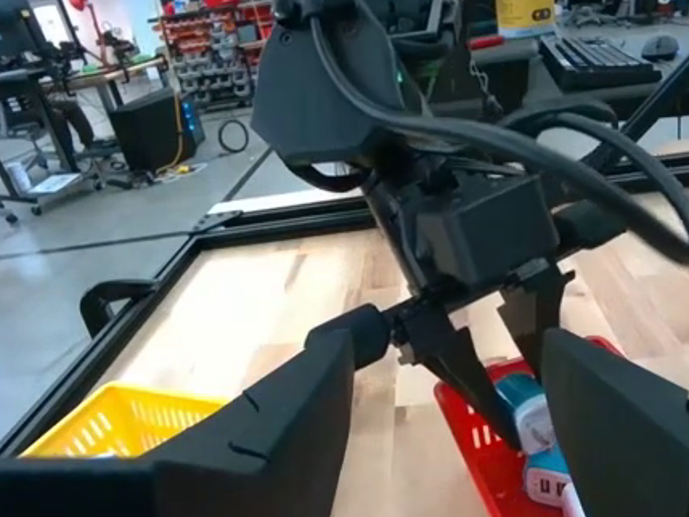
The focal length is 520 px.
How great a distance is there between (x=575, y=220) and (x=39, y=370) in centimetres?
239.3

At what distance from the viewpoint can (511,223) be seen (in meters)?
0.209

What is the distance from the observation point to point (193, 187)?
3972 millimetres

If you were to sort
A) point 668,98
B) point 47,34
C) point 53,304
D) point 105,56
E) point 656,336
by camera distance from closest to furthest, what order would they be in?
point 656,336
point 668,98
point 53,304
point 47,34
point 105,56

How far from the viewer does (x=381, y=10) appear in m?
0.263

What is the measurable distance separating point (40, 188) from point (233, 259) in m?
3.878

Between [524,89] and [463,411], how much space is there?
74.8cm

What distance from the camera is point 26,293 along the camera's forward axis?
2.899m

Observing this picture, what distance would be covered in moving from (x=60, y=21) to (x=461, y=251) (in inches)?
204.20

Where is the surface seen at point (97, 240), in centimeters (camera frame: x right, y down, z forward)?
(-150.9, -11.5, 339.1)

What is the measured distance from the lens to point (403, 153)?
257mm

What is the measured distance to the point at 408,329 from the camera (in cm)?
24.9

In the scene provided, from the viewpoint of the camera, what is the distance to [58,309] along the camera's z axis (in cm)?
264.8

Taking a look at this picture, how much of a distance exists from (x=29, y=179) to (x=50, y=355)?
2302mm

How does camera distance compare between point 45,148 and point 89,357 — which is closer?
point 89,357

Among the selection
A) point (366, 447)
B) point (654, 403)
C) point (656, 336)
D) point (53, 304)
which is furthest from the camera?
point (53, 304)

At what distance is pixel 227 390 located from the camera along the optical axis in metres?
0.434

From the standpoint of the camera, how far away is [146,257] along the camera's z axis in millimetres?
2991

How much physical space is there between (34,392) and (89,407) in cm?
200.9

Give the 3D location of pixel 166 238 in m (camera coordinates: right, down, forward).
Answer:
(-1.032, -0.119, 3.190)

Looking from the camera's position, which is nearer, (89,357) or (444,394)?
(444,394)

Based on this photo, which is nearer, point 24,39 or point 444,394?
point 444,394

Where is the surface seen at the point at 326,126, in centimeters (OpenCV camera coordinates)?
(-0.6, -5.1, 20.3)
